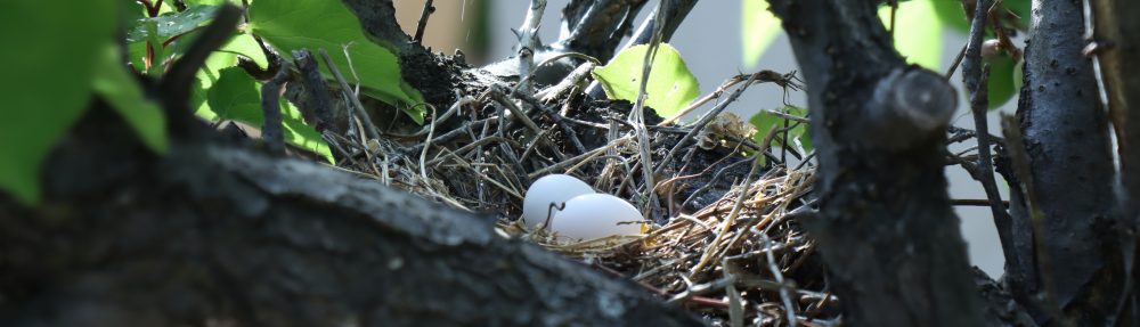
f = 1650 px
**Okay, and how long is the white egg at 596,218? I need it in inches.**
1.2

